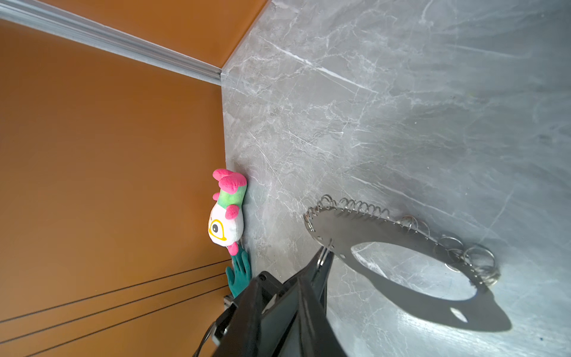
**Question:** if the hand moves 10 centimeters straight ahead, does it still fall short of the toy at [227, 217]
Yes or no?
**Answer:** Yes

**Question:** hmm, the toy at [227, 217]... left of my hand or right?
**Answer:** Left

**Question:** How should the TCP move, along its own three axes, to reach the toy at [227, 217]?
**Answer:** Left: 13.0 centimeters, then down: 21.7 centimeters, then forward: 32.8 centimeters

